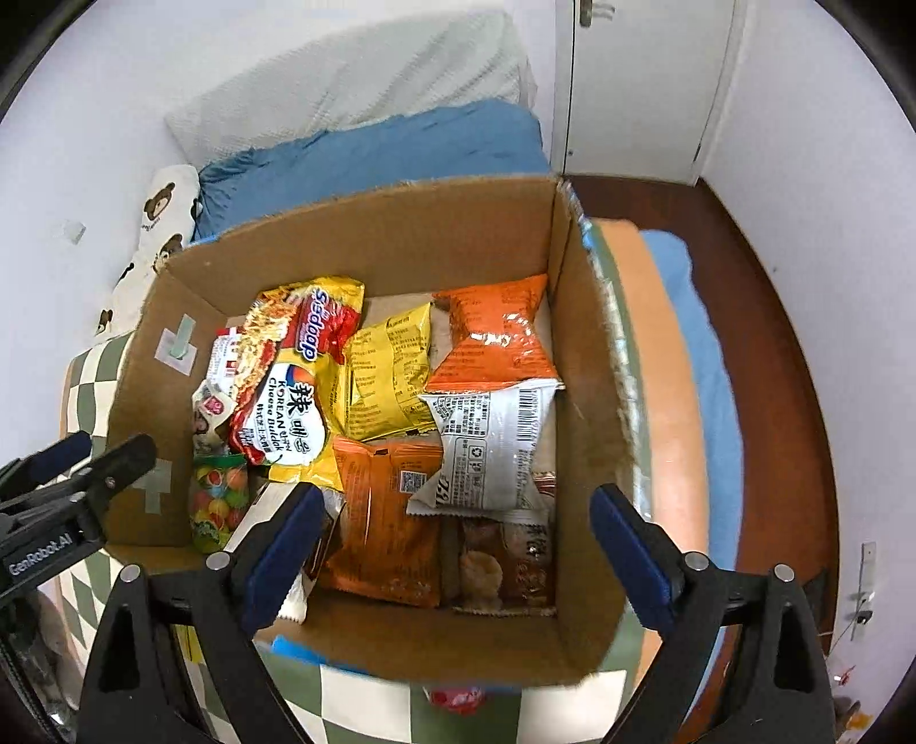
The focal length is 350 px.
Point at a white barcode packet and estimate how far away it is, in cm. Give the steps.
Pixel: (493, 446)
Endpoints: (476, 515), (489, 393)
Size in pixels = sqrt((489 - 476)^2 + (515 - 393)^2) = 123 px
Physical size ≈ 6.9 cm
Distance from the camera = focal length * physical size / size in pixels = 350 * 6.9 / 123 = 19.6 cm
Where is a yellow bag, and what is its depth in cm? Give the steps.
Pixel: (389, 365)
Endpoints: (385, 320), (390, 435)
Size in pixels = sqrt((390 - 385)^2 + (435 - 320)^2) = 115 px
Physical size ≈ 7.9 cm
Distance from the camera = focal length * physical size / size in pixels = 350 * 7.9 / 115 = 24.0 cm
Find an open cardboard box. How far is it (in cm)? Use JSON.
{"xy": [378, 240], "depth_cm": 22.5}
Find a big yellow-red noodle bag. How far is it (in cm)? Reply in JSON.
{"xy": [286, 372], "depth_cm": 23.5}
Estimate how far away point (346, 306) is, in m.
0.26
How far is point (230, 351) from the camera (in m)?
0.28
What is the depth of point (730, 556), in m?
0.18
